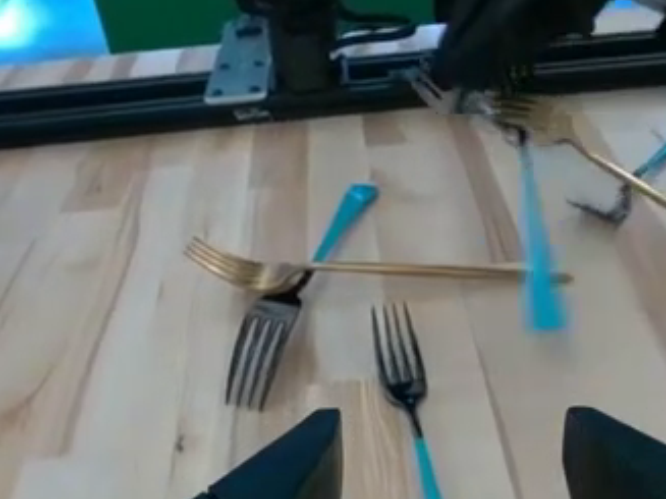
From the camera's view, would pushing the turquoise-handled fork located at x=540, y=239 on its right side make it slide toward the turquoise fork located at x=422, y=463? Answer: Yes.
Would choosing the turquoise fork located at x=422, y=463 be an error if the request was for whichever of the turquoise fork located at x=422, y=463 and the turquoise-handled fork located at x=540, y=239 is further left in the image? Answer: No.
